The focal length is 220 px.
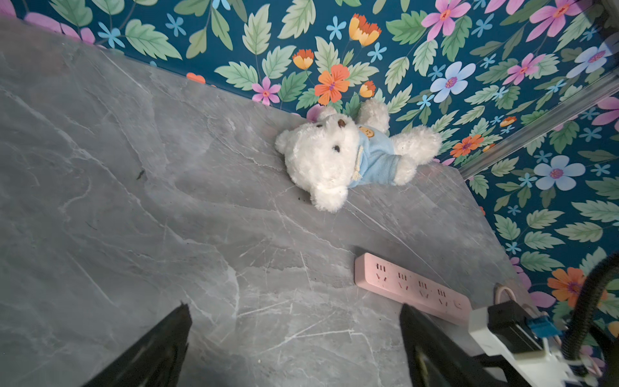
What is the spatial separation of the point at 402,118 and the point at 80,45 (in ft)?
2.051

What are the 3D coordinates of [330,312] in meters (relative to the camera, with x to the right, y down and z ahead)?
(0.042, 0.147, 0.288)

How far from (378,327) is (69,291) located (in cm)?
35.2

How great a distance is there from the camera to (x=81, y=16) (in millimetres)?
313

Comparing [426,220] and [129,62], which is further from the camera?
[426,220]

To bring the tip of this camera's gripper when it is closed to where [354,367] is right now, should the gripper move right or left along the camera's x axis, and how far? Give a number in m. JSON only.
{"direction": "right", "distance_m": 0.069}

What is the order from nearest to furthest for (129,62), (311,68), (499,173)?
(129,62) → (311,68) → (499,173)

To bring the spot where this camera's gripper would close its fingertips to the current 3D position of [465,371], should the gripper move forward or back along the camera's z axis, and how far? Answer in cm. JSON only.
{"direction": "back", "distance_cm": 3.3}

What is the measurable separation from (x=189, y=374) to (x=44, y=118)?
0.311 metres

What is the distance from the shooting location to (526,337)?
19.5 cm

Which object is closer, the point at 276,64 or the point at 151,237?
the point at 151,237

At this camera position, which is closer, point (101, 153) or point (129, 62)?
point (101, 153)

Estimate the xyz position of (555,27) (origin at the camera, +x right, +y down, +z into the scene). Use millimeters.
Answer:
(492, -299, 414)

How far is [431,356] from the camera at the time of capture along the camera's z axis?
7.6 centimetres

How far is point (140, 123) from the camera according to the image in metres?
0.300

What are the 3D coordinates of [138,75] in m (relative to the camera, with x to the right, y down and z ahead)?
(-0.251, -0.176, 0.338)

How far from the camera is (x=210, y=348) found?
214mm

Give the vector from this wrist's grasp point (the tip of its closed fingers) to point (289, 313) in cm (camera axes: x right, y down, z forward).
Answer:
(-1.2, 8.5, 16.9)

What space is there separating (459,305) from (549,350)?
182mm

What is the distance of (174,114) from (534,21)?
66.0 cm

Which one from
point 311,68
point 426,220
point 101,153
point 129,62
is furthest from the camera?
point 426,220

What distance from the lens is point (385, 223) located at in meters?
0.428

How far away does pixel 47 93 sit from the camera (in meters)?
0.265

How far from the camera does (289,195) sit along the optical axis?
1.159 ft

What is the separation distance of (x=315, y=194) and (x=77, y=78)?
356 mm

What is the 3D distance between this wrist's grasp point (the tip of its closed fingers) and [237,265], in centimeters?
18.7

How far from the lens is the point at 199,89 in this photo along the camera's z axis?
38.2 centimetres
